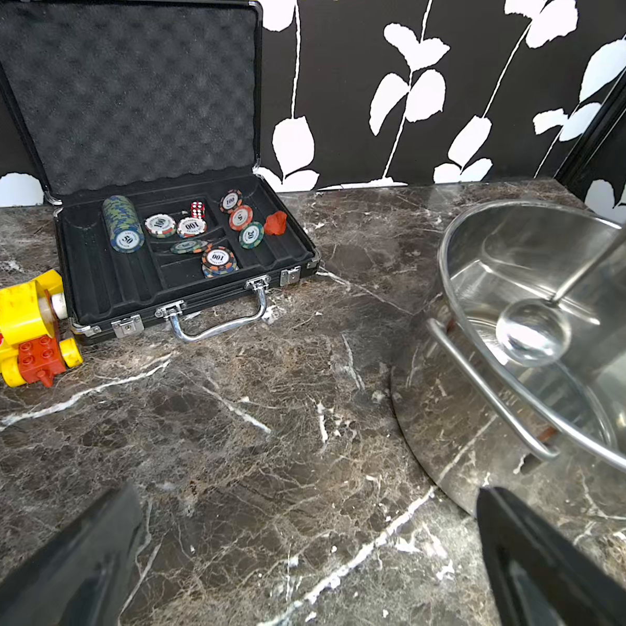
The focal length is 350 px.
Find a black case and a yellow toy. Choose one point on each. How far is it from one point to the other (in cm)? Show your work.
Black case: pixel (128, 81), depth ~ 41.8 cm
Yellow toy: pixel (24, 353), depth ~ 33.2 cm
Gap in the image plane ~ 29.7 cm
Depth gap = 41.8 - 33.2 = 8.6 cm
Distance = sqrt(gap in the image plane**2 + depth gap**2) = sqrt(29.7**2 + 8.6**2) = 30.9 cm
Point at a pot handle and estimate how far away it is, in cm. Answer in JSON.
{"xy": [545, 453], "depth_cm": 21.2}
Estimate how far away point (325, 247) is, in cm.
53.3
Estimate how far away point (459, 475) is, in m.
0.291
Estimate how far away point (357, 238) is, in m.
0.558
